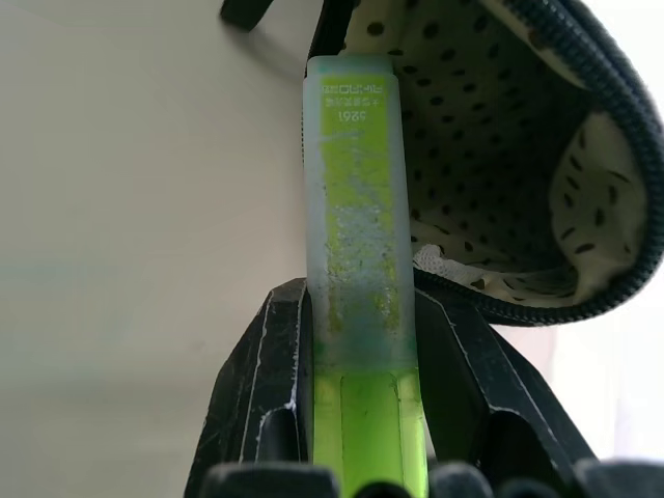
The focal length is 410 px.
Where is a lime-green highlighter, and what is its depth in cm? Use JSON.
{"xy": [358, 228], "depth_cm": 8.7}
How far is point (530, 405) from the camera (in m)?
0.058
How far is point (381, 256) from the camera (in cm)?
8.6
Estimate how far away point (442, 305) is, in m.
0.077
